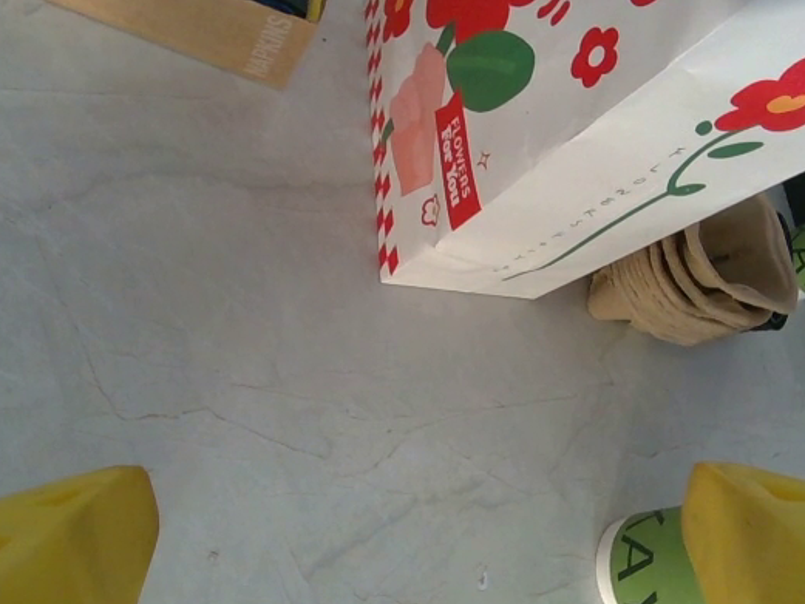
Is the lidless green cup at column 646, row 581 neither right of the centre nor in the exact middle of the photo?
no
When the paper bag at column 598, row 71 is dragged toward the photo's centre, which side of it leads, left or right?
left
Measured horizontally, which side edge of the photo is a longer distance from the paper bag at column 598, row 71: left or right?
left
